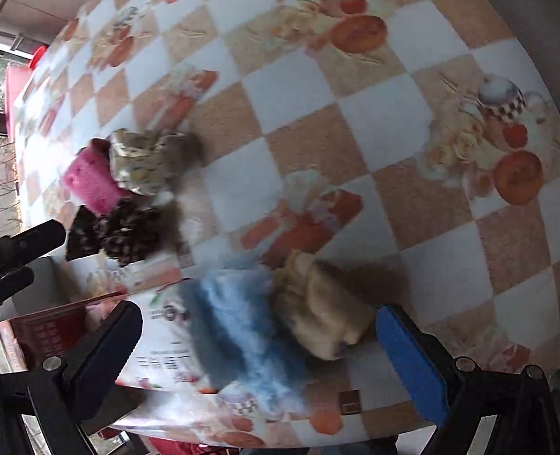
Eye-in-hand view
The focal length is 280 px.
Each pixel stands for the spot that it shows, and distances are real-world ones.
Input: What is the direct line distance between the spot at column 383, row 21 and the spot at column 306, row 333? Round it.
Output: 26 cm
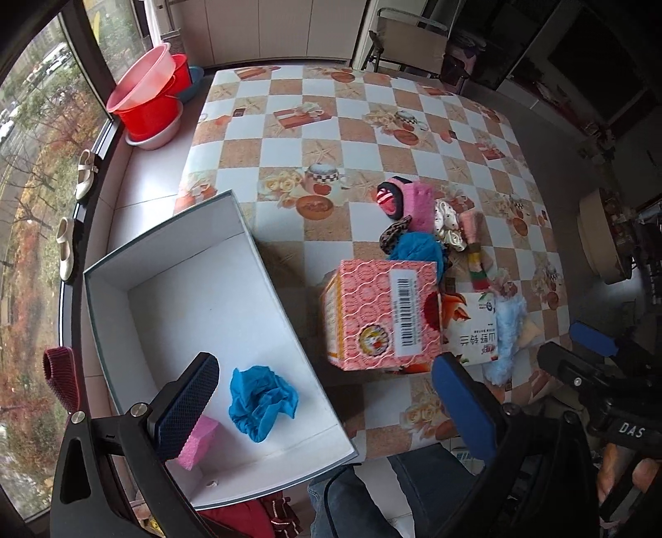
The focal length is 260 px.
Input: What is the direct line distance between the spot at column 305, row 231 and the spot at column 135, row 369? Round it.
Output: 29 cm
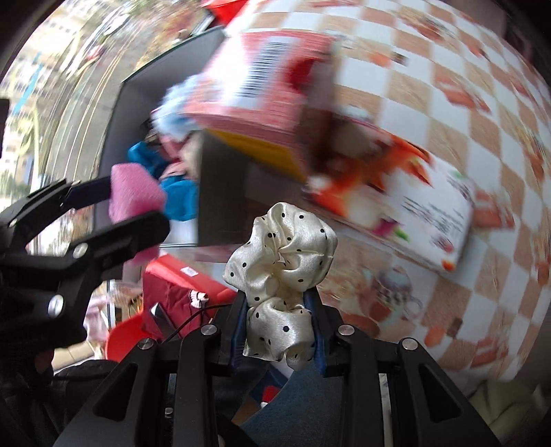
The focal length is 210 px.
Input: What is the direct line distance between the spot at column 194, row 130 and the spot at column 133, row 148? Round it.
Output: 11 cm
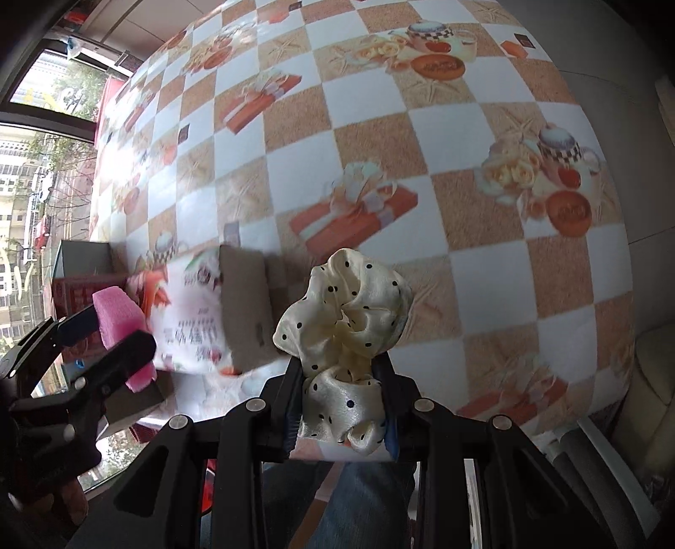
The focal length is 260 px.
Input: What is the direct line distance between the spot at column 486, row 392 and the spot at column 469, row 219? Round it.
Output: 14 cm
